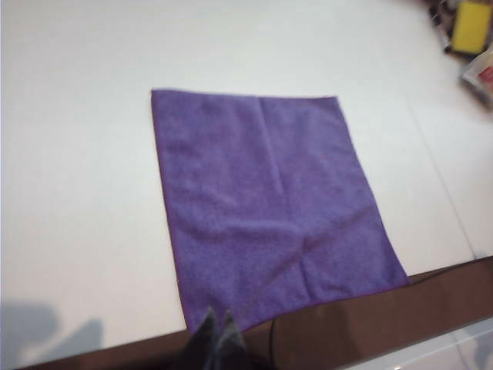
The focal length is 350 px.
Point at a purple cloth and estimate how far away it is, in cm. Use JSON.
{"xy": [278, 233], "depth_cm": 40.0}
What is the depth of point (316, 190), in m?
0.469
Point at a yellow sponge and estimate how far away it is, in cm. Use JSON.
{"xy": [471, 26], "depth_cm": 78.1}
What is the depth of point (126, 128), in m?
0.387
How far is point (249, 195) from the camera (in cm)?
41.9
